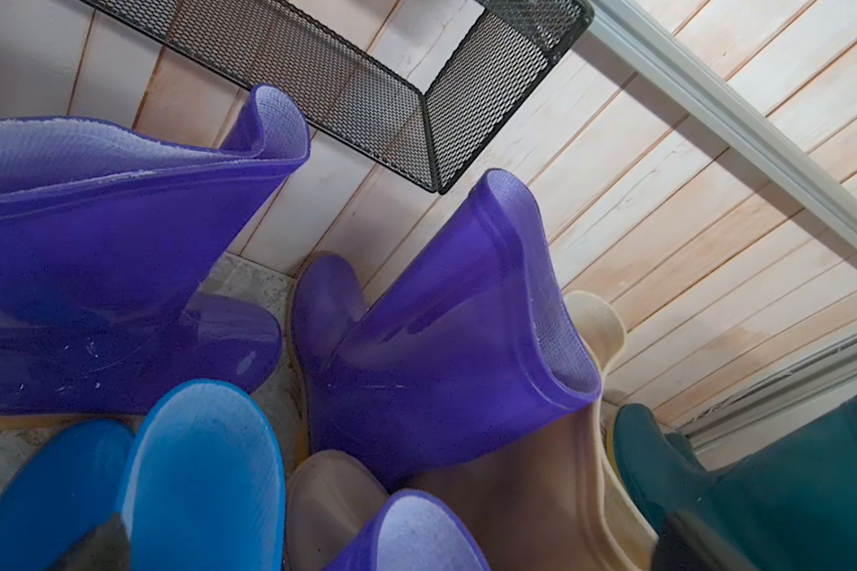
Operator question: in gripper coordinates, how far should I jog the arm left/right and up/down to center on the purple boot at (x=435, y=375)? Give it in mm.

right by 27; down by 137

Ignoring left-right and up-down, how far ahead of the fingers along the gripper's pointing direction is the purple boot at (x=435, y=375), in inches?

7.8

